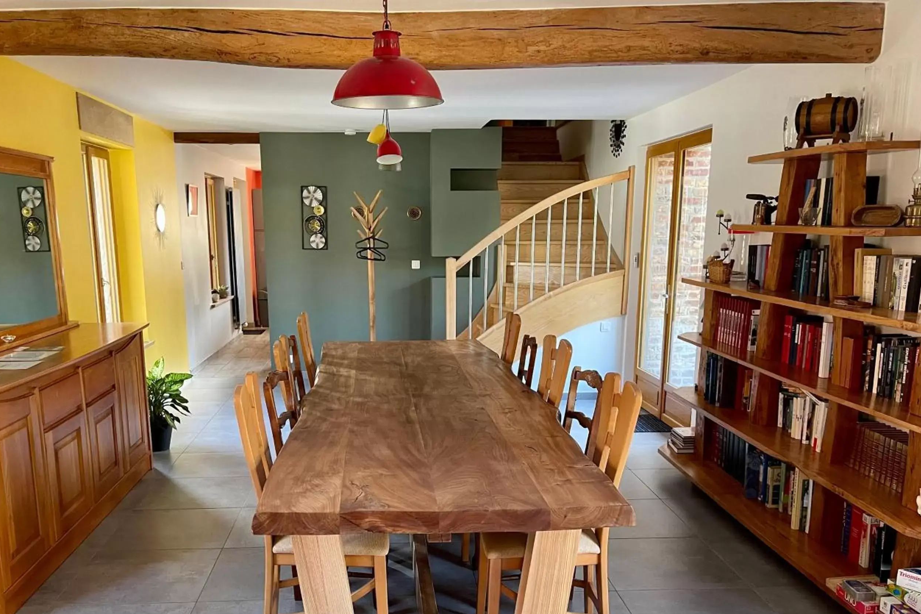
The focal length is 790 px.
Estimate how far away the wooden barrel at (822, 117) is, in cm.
342.8
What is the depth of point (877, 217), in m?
3.191
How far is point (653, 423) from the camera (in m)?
6.148
